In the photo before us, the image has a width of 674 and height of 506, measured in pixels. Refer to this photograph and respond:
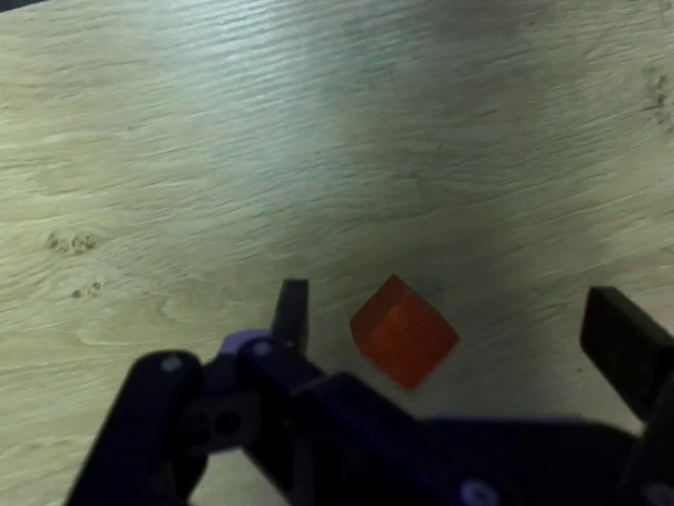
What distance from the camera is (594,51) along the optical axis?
0.282 metres

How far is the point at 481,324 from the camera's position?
0.992 feet

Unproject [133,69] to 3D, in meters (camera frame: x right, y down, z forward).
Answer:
(-0.106, -0.095, 0.269)

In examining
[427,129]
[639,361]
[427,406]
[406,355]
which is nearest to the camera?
[639,361]

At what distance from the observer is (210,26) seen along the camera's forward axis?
26.8 centimetres

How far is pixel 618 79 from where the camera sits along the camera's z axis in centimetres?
28.6

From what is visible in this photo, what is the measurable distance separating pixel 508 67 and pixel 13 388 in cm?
32.8

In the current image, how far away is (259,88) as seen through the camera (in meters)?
0.275

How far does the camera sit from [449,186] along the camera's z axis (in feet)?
0.950

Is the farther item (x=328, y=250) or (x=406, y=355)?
(x=328, y=250)

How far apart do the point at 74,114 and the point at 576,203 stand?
11.01 inches

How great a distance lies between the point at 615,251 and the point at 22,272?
1.102ft

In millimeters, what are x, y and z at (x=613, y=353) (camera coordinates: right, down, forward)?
(76, 28, 142)

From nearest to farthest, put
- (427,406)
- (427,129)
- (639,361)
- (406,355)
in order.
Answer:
1. (639,361)
2. (406,355)
3. (427,129)
4. (427,406)

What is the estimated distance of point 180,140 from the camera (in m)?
0.276

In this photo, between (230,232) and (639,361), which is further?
(230,232)

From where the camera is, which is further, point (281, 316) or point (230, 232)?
point (230, 232)

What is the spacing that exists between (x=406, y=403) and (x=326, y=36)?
0.695 feet

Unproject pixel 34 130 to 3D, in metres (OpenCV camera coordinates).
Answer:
(-0.158, -0.064, 0.271)

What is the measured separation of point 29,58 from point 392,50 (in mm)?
188

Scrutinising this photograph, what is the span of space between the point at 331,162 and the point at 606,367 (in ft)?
0.584

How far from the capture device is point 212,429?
0.374 feet

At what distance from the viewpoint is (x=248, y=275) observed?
0.948ft
